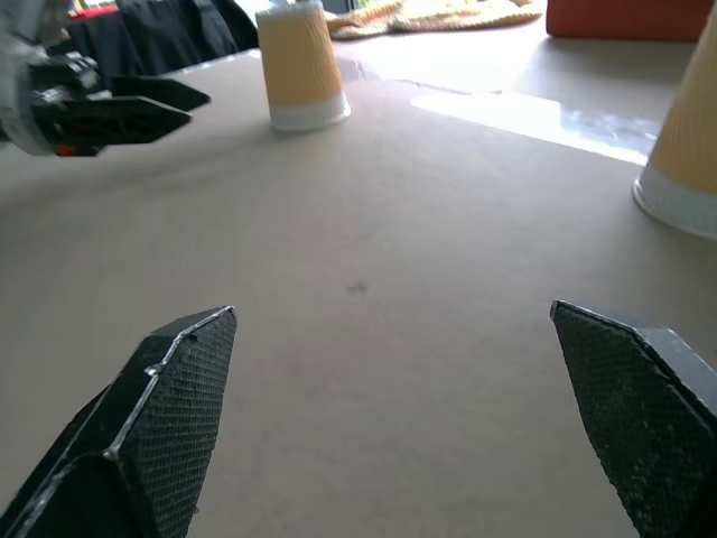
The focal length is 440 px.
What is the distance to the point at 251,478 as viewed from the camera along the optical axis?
0.441ft

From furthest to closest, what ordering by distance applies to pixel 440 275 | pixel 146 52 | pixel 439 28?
1. pixel 146 52
2. pixel 439 28
3. pixel 440 275

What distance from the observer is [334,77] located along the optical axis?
350mm

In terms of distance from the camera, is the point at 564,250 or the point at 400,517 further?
the point at 564,250

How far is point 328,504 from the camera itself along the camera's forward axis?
0.408 feet

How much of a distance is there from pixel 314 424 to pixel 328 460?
0.046 feet

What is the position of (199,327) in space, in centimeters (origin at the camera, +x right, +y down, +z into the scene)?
(-2.9, 1.1, 8.4)

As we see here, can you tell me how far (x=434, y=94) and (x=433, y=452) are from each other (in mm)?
331

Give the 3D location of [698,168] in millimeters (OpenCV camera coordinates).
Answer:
(149, -43, 188)

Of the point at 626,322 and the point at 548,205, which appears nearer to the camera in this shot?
the point at 626,322

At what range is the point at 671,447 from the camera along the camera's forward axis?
2.52 inches

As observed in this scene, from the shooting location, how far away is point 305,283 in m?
0.206

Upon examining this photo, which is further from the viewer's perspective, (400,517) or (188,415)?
(400,517)

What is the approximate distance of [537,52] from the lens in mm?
433

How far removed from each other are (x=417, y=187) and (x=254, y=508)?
0.189 meters

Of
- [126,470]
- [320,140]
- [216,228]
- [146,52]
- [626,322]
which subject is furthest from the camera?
[146,52]

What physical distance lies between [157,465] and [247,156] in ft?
1.027

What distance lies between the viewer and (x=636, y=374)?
0.235 ft

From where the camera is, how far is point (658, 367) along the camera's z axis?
2.66 inches

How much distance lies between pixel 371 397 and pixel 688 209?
16.4 cm

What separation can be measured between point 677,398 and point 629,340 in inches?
0.51

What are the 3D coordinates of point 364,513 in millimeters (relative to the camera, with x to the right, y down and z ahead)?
(3, 67, 121)

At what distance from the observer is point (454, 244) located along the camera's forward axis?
0.690ft
